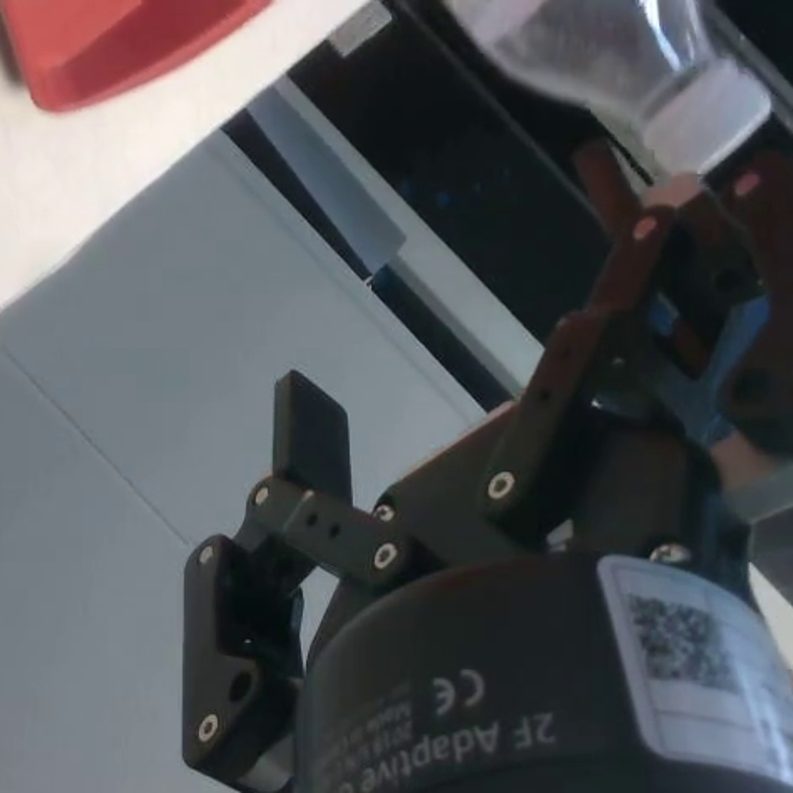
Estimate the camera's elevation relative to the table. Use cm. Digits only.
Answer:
21.9
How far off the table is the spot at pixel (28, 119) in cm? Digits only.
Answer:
0.0
